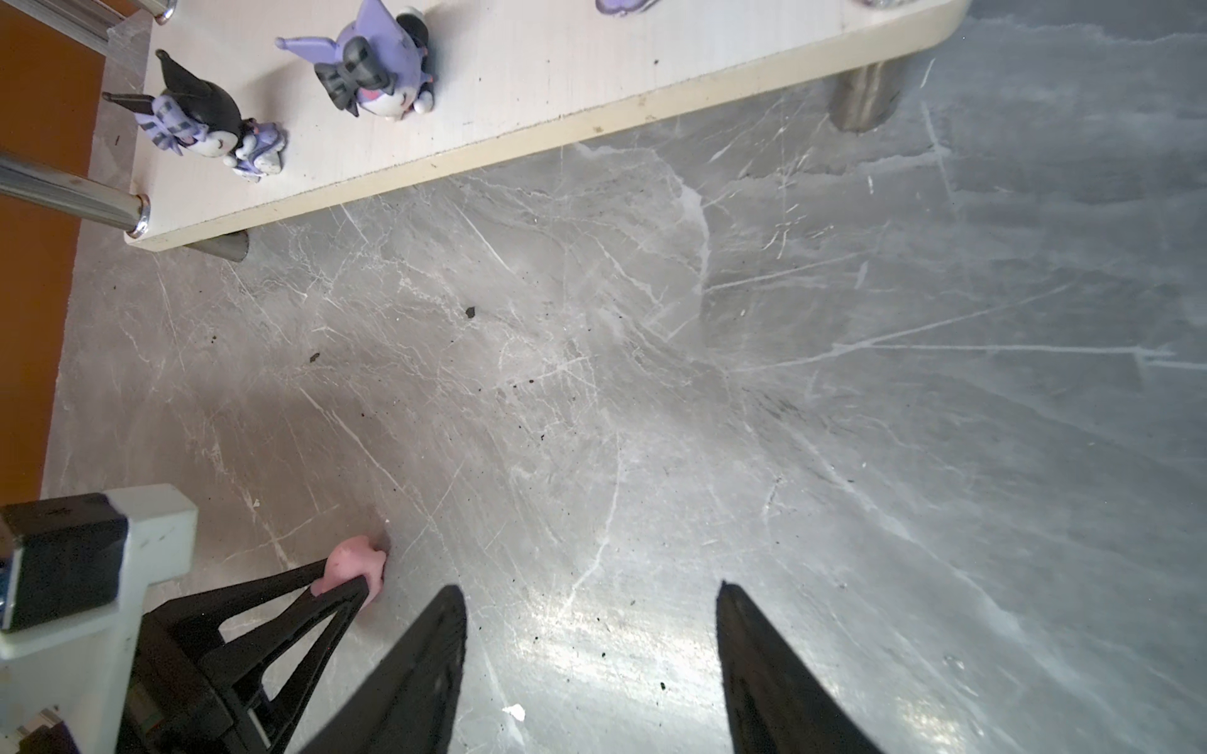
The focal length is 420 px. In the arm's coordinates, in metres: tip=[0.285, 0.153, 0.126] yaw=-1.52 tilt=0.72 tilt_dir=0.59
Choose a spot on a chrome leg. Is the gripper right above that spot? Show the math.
Chrome leg: pixel (865, 98)
Going straight down, the gripper lands at: (686, 511)
Offset right in the picture ≈ 0.080 m
Offset up in the picture ≈ 0.157 m
Picture right, in the arm's axes = (cos(yaw), sin(yaw)) = (cos(-1.52), sin(-1.52)) = (0.051, -0.999)
Picture up, in the arm's axes = (-sin(yaw), cos(yaw)) = (0.999, 0.051)
Move = offset right × picture right + offset up × picture up = 0.080 × (0.051, -0.999) + 0.157 × (0.999, 0.051) = (0.161, -0.072) m
Goal = tip + move = (0.285, 0.153) + (0.161, -0.072) = (0.446, 0.081) m
Distance to move = √(0.161² + (-0.072)²) = 0.176 m
Lined up (within 0.02 m)? 0.176 ≥ 0.02, so no
